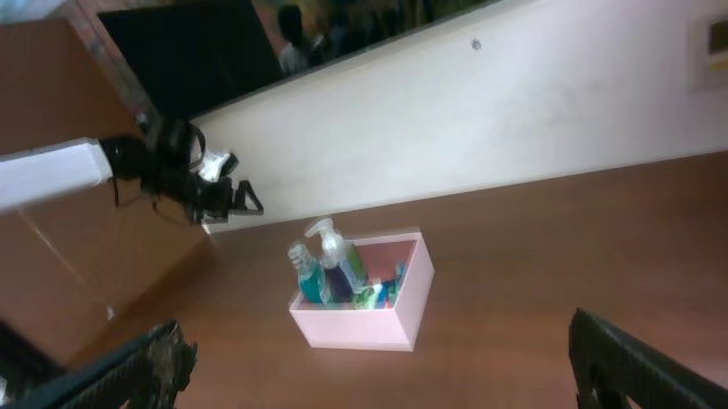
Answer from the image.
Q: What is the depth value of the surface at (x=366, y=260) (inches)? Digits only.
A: 29.7
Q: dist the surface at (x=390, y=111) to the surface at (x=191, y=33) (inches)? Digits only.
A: 28.5
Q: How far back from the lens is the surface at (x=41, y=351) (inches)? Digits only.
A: 17.4
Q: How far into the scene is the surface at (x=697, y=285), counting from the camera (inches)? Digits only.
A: 19.2
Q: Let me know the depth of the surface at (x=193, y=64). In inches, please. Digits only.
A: 46.5
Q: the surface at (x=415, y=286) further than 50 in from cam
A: No
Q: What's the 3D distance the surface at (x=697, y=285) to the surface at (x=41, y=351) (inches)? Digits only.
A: 33.1
